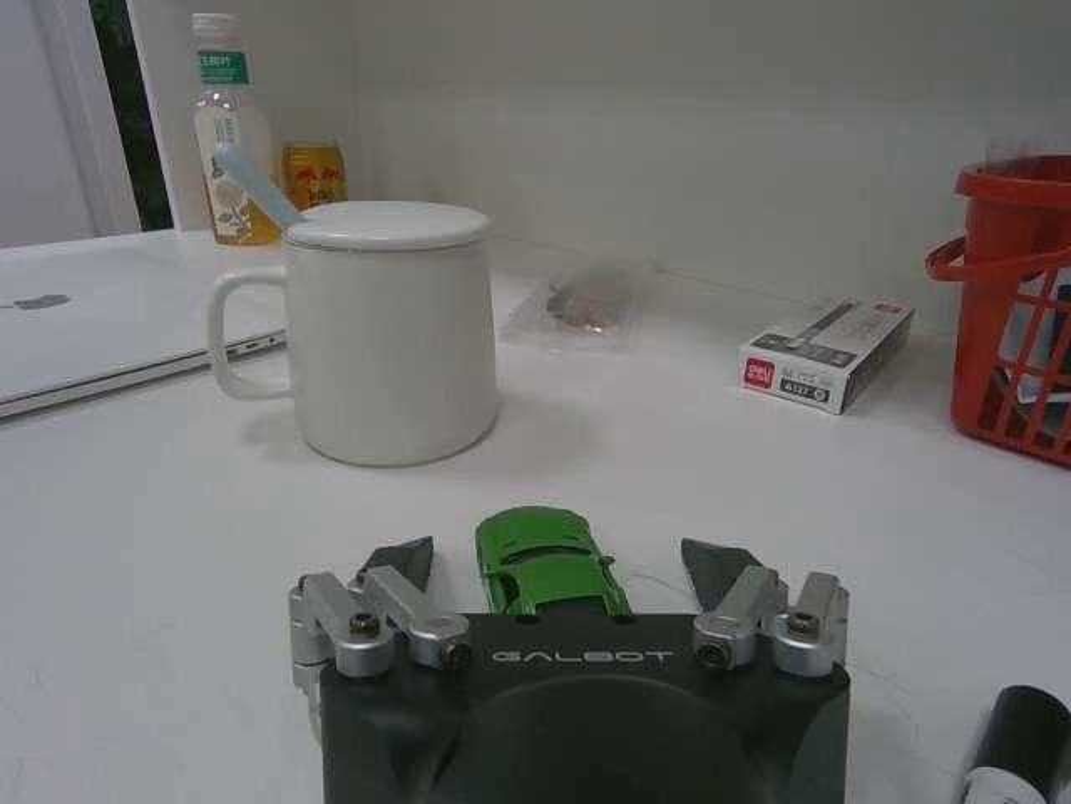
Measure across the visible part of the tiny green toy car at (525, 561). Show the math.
Real size ≈ 4.2 cm
Edge pixels: (477, 561), (613, 561)
Size in the image = 613 − 477 = 136 px
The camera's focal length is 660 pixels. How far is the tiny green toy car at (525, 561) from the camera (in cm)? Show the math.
Distance from the camera = focal length × real size ÷ size in the image = 660 × 4.2 ÷ 136 = 20.4 cm
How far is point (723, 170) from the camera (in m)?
0.517
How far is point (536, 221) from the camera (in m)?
0.672
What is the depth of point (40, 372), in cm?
33.0
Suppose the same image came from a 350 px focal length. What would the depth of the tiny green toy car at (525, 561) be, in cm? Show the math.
Distance from the camera = focal length × real size ÷ size in the image = 350 × 4.2 ÷ 136 = 10.8 cm
